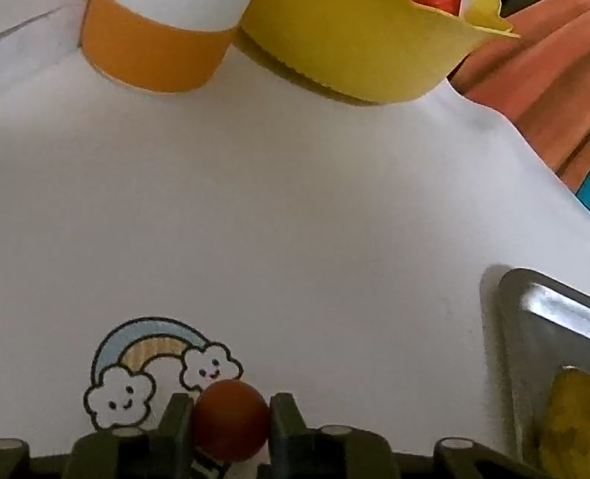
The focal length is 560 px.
which is deeper the yellow-green fruit seen at x=589, y=443 or the small dark red round fruit seen at x=230, y=418
Tell me briefly. -> The yellow-green fruit is deeper.
Does the camera see the yellow bowl seen at x=361, y=39 from a shorter distance than the point at x=73, y=406? Answer yes or no. -> No.
Which one is closer to the lens, the point at x=64, y=322 or the point at x=439, y=400, in this image? Tell me briefly. -> The point at x=64, y=322, I think.
Depth comparison between the point at x=290, y=140 and the point at x=272, y=236: which is farther? Tell me briefly. -> That's the point at x=290, y=140.
how far is the yellow bowl seen at x=361, y=39 from the small dark red round fruit seen at x=230, y=418 in real life
Tell me briefly. -> Around 9.4 inches.
